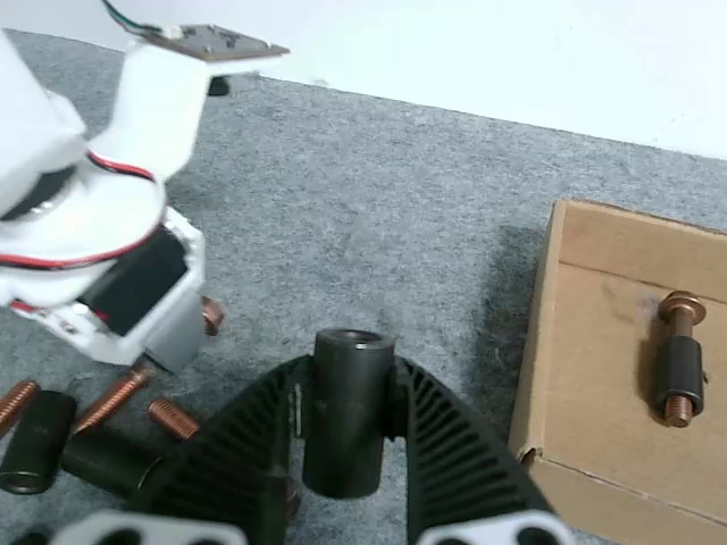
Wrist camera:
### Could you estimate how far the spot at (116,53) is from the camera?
17.6 in.

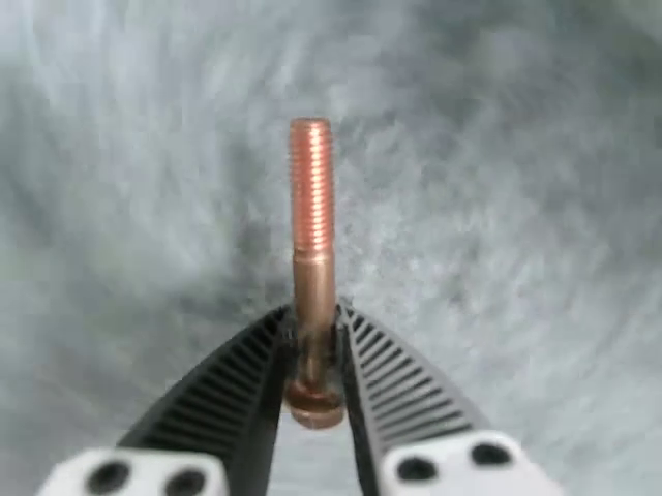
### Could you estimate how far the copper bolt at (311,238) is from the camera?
4.3 in.

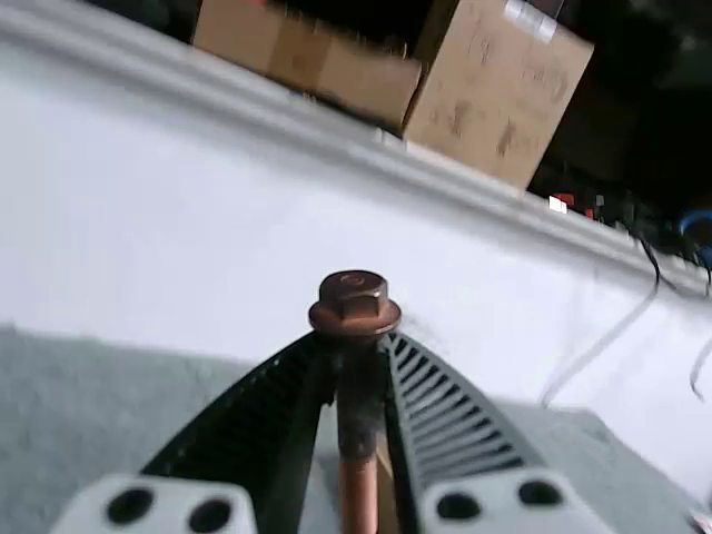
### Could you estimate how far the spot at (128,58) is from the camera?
14.8 in.

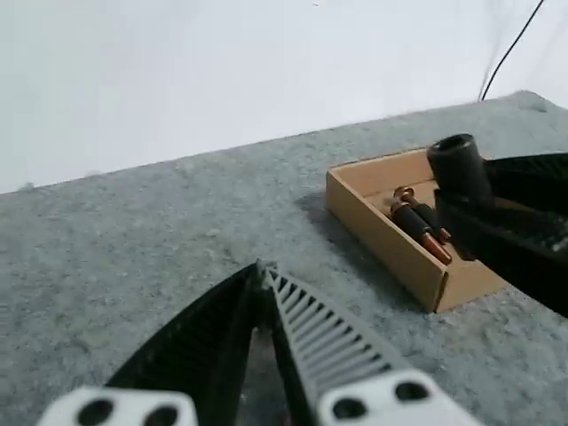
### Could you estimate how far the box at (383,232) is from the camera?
11.6 in.

